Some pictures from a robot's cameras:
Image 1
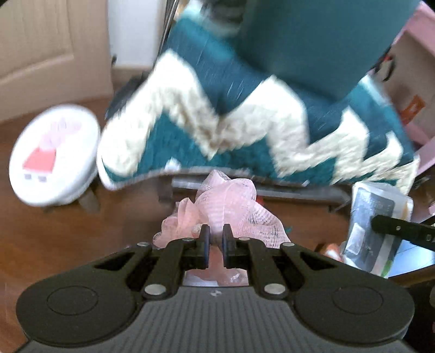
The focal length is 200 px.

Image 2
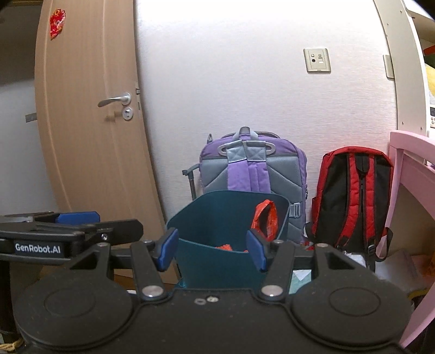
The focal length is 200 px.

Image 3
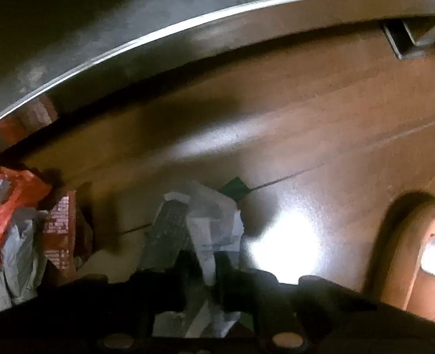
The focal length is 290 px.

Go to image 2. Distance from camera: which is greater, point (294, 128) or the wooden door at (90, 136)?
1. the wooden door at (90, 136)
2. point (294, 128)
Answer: 1
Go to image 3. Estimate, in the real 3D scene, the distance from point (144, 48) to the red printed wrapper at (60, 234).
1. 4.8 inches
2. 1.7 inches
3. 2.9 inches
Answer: 1
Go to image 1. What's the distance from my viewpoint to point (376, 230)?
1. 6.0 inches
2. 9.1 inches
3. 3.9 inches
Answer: 1
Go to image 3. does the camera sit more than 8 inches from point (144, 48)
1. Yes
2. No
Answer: 2
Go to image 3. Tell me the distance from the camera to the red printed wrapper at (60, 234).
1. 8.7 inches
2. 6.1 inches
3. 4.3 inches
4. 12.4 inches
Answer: 2
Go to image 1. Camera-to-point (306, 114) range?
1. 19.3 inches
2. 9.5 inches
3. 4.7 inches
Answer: 2
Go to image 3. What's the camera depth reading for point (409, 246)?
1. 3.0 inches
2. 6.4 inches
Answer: 2
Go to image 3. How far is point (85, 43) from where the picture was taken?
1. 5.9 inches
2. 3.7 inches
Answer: 2
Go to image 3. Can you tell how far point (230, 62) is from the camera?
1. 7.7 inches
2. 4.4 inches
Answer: 1
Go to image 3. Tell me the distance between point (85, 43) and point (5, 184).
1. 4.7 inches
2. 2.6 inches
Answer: 1
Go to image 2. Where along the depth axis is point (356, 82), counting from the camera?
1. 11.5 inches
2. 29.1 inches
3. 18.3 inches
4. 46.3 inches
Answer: 3
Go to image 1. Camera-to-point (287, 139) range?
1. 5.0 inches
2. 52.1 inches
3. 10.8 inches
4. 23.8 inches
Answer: 3
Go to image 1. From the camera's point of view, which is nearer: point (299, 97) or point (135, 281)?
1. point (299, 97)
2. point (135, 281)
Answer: 2
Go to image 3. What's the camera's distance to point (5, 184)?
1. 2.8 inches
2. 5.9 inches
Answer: 2
